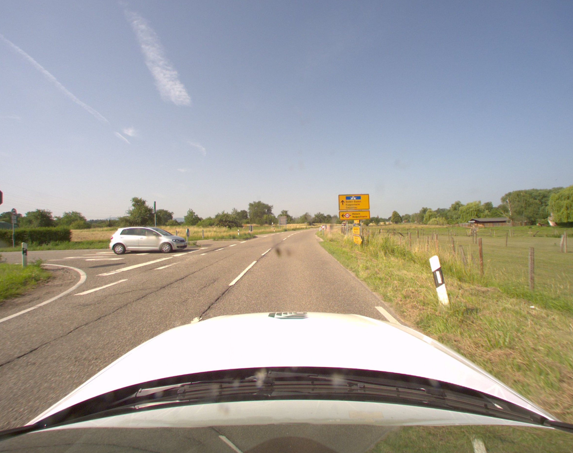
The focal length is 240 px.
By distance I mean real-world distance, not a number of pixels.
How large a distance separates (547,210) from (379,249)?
331 feet

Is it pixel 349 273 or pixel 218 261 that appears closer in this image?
pixel 349 273

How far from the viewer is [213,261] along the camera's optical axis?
10.4m

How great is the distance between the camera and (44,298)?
5349 millimetres

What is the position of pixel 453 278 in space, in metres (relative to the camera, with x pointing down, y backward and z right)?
(1.78, -8.34, 5.80)

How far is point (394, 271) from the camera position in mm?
7764

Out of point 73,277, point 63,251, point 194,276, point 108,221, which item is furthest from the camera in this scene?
point 108,221

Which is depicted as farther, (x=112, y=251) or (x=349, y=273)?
(x=112, y=251)

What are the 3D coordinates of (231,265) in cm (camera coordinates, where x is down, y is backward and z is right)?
(150, -932, -214)

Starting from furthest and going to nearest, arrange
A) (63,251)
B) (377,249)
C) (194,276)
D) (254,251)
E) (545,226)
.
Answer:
(545,226) → (63,251) → (254,251) → (377,249) → (194,276)

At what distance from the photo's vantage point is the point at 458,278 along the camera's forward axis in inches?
325

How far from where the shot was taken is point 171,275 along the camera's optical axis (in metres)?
7.45

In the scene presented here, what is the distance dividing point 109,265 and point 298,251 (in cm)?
915

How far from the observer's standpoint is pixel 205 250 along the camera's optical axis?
15.4 metres

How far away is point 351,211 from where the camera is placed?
59.8 ft

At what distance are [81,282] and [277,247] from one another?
11.4 meters

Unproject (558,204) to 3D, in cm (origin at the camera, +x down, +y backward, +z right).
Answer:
(-632, -6942, 7894)

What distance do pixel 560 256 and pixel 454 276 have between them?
15.9 metres

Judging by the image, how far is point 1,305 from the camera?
479 centimetres

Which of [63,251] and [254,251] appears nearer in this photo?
[254,251]

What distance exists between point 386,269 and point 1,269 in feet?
44.0

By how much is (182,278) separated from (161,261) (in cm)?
453

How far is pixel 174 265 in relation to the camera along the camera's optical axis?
9351 millimetres
